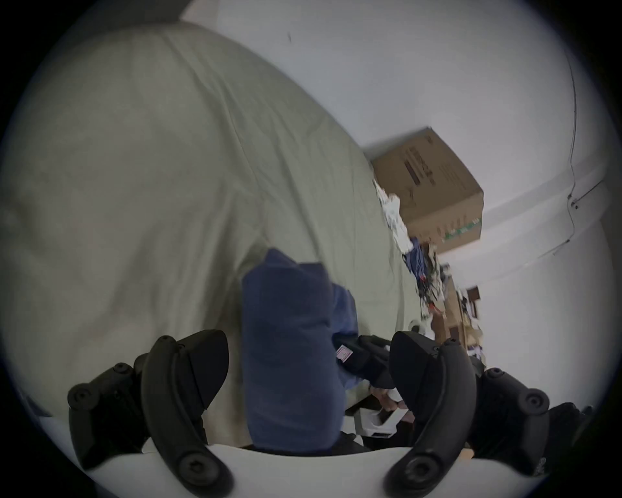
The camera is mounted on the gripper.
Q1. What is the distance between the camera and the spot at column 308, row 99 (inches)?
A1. 25.2 in.

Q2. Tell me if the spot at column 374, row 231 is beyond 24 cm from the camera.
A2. Yes.

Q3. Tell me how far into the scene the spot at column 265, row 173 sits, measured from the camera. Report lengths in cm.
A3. 24.8 cm.

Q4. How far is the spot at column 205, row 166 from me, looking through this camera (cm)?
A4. 17.4 cm.

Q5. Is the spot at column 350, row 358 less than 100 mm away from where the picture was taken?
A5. No.

